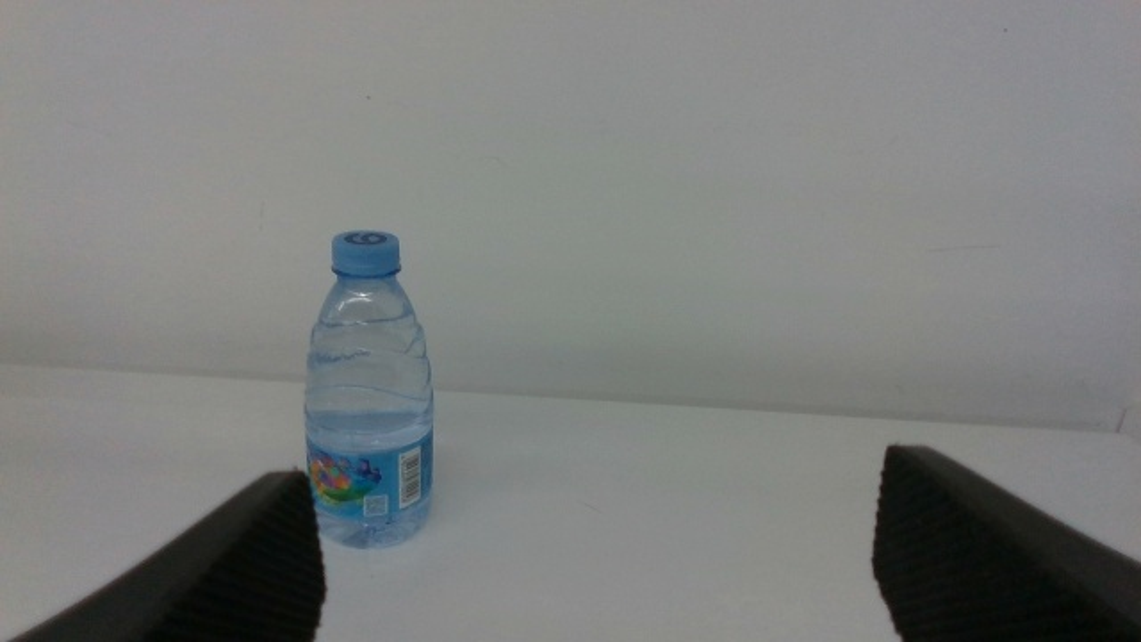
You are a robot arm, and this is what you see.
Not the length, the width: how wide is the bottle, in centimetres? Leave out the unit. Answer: 6.6
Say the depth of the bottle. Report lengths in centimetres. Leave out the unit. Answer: 41.8
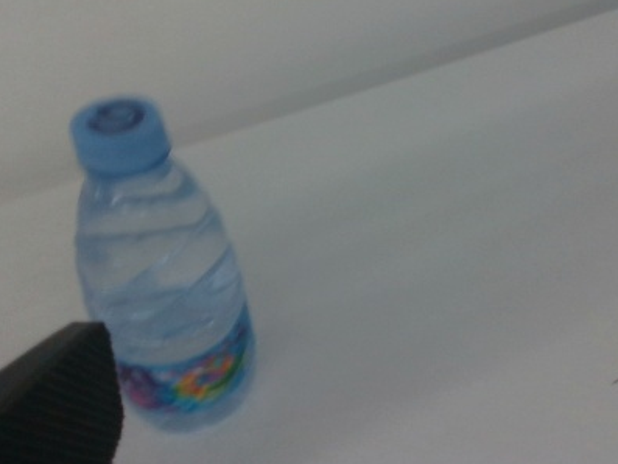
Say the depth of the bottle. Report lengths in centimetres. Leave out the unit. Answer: 27.4
